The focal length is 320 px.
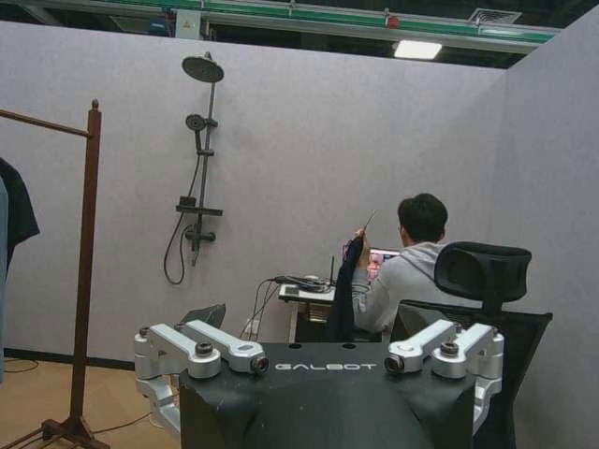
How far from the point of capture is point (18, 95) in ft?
6.900

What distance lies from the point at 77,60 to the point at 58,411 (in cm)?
214.5

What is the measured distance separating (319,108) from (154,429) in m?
2.077

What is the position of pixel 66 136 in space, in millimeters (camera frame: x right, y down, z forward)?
(-1522, -577, 2098)

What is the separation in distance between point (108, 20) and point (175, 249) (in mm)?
4175

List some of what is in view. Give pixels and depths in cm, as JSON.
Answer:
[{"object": "garment", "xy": [346, 297], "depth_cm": 131.0}, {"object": "clothes rack", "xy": [86, 244], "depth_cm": 143.9}]

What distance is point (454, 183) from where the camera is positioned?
7.144ft

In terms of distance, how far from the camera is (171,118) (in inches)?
84.09

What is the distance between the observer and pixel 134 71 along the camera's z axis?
2.123m

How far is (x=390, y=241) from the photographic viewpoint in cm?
217.0

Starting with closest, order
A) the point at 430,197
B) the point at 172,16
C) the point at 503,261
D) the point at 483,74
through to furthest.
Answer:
the point at 503,261 < the point at 430,197 < the point at 483,74 < the point at 172,16

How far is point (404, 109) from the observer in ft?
7.071

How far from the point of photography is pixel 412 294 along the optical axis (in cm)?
122.9

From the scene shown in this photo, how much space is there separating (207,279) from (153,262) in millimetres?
380

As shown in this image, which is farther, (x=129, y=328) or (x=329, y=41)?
(x=329, y=41)

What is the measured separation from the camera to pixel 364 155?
215.5 centimetres

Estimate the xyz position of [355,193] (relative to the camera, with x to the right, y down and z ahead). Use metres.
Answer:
(0.381, -0.203, 2.158)

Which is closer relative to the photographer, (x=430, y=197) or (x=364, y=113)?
(x=430, y=197)
